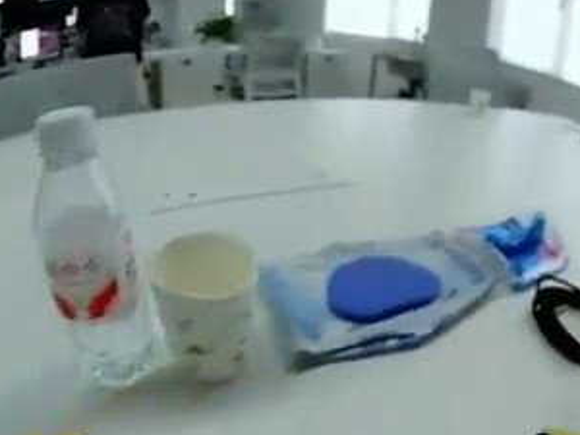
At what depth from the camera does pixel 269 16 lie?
5351mm

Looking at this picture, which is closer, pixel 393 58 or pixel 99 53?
pixel 99 53

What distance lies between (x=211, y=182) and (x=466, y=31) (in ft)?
9.20

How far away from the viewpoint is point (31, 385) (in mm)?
234

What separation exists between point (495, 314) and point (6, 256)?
51.1 cm

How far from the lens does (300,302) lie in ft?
1.05

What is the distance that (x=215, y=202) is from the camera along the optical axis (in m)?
0.51

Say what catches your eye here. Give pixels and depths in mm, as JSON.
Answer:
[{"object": "cup", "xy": [203, 304], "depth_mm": 214}, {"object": "bottle", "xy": [91, 275], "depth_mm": 201}]

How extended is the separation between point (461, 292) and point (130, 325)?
276mm

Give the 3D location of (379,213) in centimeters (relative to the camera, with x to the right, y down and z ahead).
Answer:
(11.0, -0.6, 49.7)

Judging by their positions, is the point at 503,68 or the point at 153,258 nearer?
the point at 153,258

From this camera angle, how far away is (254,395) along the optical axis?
0.813 feet

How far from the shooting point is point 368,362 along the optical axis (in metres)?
0.28

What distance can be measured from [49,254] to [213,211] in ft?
0.98

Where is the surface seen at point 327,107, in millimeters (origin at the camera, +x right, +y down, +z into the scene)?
(99, -296, 1070)

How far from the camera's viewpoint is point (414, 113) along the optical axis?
43.69 inches

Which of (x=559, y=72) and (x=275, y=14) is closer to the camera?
(x=559, y=72)

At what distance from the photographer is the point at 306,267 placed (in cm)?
36.2
